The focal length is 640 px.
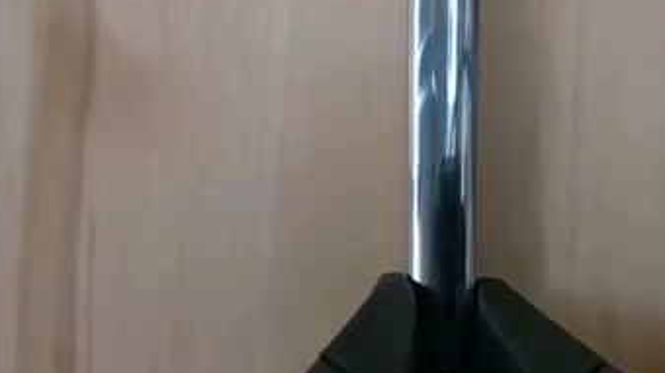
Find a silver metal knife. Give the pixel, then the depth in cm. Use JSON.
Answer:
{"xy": [441, 84], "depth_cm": 10.5}

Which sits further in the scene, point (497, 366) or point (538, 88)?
point (538, 88)

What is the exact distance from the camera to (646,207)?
106 millimetres

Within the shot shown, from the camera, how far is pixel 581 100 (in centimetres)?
10.6

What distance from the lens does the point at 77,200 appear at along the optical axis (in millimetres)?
109

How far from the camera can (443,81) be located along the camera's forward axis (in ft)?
0.346

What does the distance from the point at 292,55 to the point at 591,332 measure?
0.230 ft

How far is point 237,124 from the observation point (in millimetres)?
108

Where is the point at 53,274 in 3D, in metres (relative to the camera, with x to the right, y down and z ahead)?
(-0.046, 0.015, 0.109)

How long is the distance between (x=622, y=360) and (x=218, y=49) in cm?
8.8

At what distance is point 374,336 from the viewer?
0.265 feet

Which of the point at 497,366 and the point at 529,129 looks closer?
the point at 497,366

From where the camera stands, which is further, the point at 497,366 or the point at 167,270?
the point at 167,270

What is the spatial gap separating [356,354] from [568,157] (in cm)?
5.5

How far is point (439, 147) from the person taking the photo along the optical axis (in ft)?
0.343

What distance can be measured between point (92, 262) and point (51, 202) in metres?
0.012

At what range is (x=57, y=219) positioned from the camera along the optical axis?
4.30 inches

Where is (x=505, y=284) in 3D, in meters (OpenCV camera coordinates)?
(0.027, 0.015, 0.098)
